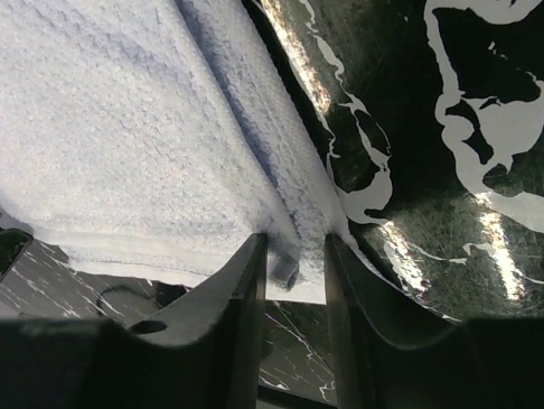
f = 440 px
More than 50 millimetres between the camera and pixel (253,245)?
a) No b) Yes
b)
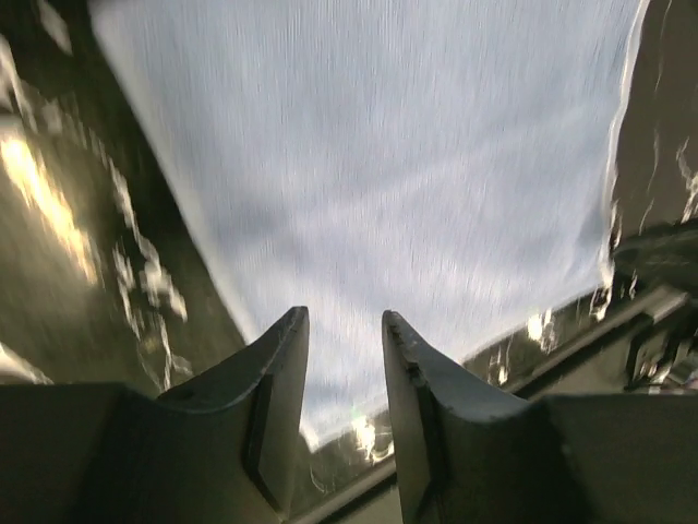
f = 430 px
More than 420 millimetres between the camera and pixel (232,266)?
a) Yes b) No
b)
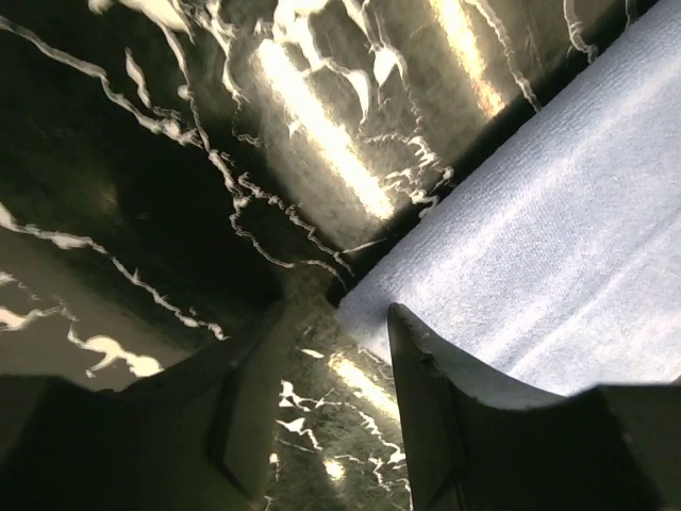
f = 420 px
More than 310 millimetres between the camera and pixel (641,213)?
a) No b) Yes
a)
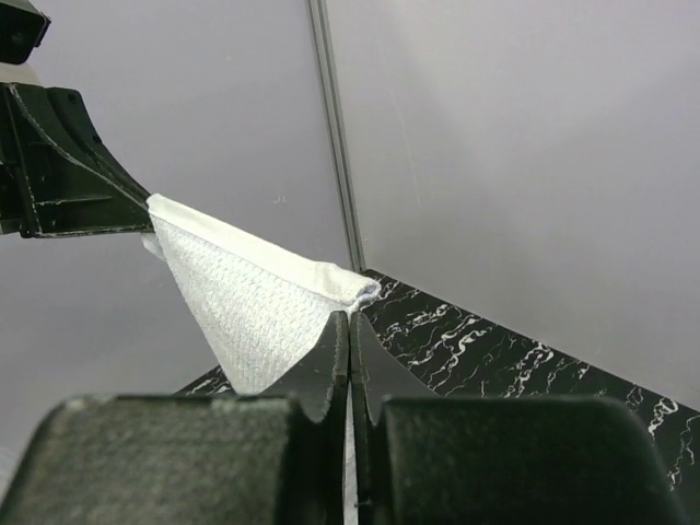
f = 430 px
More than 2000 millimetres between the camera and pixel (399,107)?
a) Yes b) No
b)
